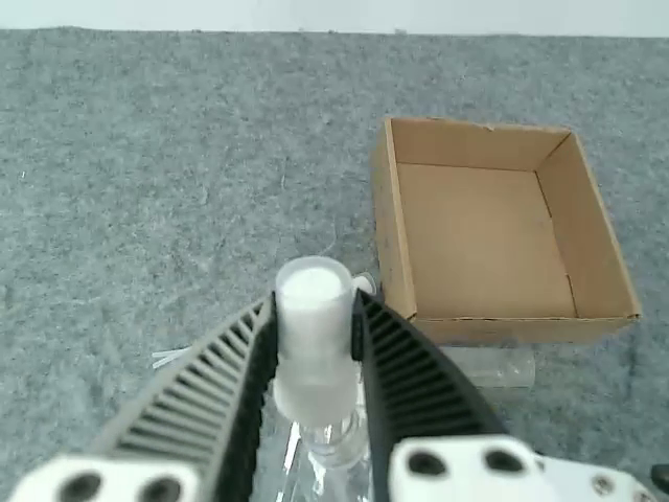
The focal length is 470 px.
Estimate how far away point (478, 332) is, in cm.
34.4
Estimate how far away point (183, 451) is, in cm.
7.9
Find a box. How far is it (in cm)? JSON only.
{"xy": [502, 329], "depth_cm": 34.1}
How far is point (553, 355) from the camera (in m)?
0.364
